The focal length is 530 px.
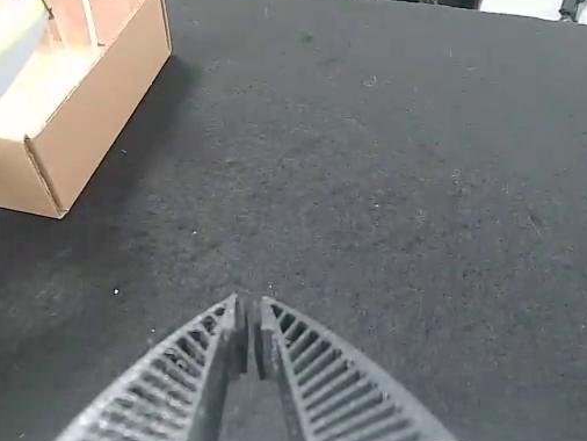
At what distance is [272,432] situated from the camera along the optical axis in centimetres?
21.3

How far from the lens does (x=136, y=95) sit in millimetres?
346

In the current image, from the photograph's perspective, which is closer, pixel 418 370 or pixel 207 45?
pixel 418 370

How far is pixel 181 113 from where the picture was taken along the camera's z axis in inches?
13.76

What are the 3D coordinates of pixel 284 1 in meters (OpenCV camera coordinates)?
(-0.007, -0.185, 0.452)

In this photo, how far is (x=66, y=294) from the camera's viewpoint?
0.26m

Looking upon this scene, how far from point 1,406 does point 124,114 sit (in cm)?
18.6

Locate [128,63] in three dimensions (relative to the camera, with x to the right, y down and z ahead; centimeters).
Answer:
(-10.3, -9.8, 33.1)

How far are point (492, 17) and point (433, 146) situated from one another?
0.17 meters

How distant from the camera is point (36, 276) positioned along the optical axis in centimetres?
26.1

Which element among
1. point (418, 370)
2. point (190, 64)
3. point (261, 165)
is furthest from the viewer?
point (190, 64)

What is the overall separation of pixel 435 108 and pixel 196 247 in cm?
19.1

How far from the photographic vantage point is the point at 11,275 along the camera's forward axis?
10.27 inches

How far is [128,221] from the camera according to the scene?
287 mm

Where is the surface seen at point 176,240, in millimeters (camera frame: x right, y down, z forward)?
(-62, 11, 279)

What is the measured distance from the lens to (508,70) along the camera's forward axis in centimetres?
39.0

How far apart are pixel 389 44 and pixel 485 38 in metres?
0.08

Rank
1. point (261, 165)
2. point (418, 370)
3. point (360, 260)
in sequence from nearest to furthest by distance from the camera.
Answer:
1. point (418, 370)
2. point (360, 260)
3. point (261, 165)

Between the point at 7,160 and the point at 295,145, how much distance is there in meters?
0.16

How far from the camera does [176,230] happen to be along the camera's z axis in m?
0.28

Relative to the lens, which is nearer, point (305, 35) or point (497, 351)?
point (497, 351)

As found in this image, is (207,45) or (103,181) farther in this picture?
(207,45)

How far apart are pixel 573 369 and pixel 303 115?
0.21m
